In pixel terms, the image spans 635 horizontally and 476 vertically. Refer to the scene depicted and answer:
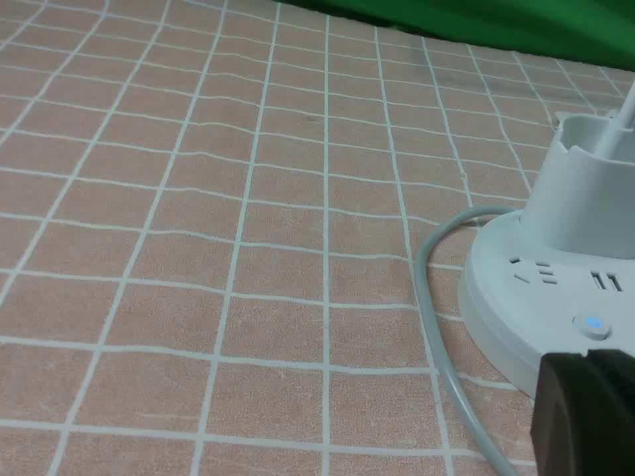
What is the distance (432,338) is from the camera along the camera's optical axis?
11.54 inches

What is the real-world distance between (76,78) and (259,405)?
1.062 feet

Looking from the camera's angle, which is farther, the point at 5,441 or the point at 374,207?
the point at 374,207

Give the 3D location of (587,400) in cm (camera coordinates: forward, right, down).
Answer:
(9.2, 4.3, 2.6)

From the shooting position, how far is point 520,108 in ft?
1.713

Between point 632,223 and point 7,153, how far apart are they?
1.194ft

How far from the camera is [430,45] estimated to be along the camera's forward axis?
609 mm

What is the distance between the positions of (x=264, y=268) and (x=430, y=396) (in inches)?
4.42

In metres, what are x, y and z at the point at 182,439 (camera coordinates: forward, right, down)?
(0.243, -0.054, 0.081)

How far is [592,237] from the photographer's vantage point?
30.5 centimetres

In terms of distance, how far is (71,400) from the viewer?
0.827 ft

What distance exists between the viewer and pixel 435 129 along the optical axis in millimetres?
472

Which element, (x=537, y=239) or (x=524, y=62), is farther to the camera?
(x=524, y=62)

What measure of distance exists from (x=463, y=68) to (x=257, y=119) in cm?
23.5

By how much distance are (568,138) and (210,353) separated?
0.207m

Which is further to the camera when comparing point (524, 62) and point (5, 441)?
point (524, 62)

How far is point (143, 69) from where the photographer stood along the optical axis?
49.1 cm

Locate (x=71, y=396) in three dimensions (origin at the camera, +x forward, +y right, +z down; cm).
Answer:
(25.3, -10.1, 6.5)

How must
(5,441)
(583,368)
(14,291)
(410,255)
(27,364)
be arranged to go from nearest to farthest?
(583,368) → (5,441) → (27,364) → (14,291) → (410,255)

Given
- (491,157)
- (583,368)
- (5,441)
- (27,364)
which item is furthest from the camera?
(491,157)

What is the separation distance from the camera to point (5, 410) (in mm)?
246

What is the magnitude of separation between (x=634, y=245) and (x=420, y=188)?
14.1 centimetres

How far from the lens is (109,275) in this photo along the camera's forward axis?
310 mm
